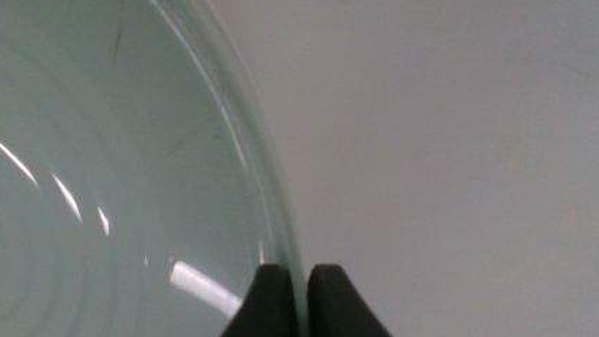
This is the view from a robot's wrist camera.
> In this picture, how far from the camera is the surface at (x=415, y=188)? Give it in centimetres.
16.7 centimetres
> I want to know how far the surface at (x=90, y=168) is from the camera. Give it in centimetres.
16.9 centimetres
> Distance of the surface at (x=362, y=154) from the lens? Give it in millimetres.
166 millimetres
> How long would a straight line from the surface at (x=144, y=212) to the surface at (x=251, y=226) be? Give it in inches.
1.1 inches
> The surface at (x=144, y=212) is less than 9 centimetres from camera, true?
No
